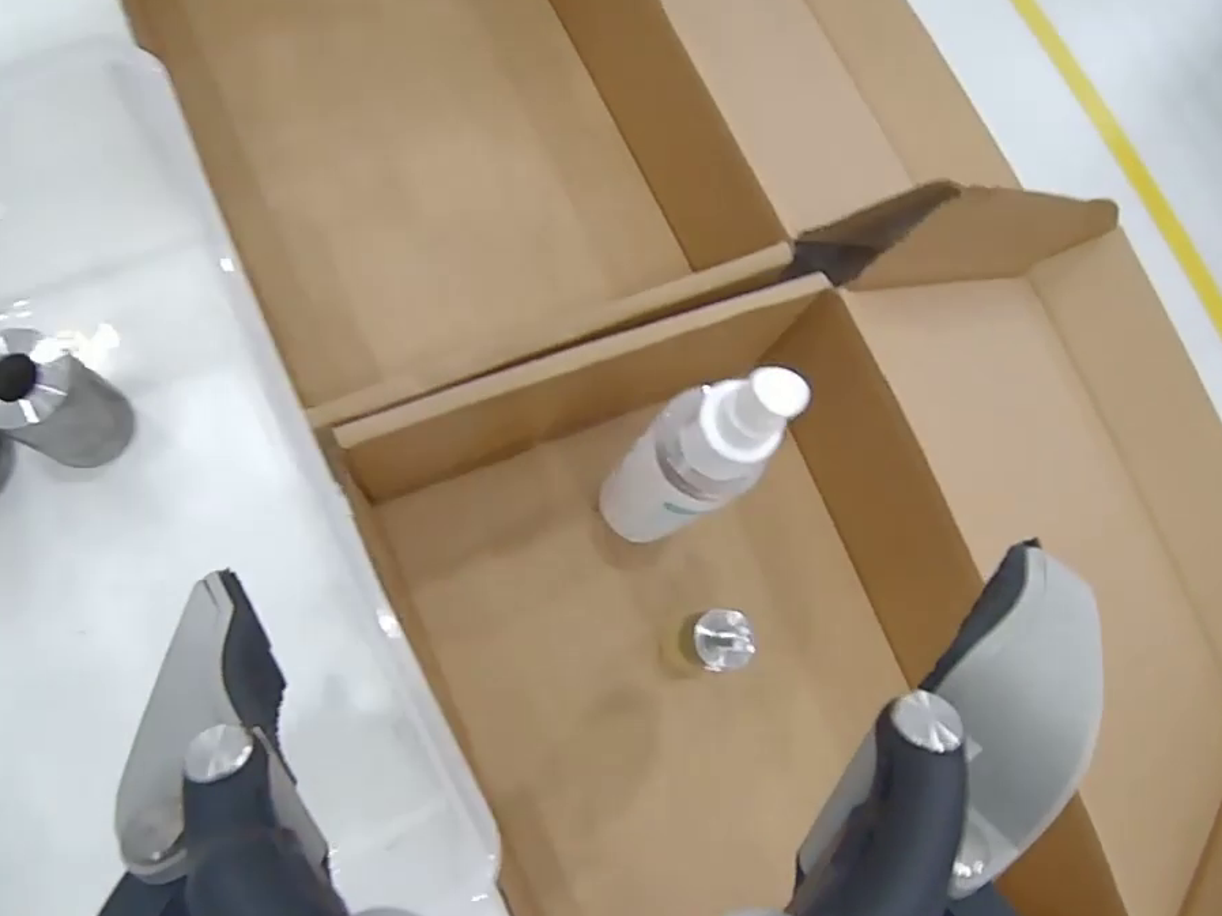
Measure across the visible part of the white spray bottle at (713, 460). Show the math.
Real size ~ 3.9 cm
Edge pixels: (657, 415), (750, 489)
Size in pixels = sqrt((750 - 657)**2 + (489 - 415)**2) = 119 px
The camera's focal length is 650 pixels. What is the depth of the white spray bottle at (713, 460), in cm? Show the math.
Distance = focal length * real size / size in pixels = 650 * 3.9 / 119 = 21.3 cm
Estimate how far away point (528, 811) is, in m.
0.269
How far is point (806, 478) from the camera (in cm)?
32.1
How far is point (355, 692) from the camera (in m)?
0.268
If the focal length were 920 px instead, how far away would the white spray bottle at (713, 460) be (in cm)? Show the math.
Distance = focal length * real size / size in pixels = 920 * 3.9 / 119 = 30.2 cm
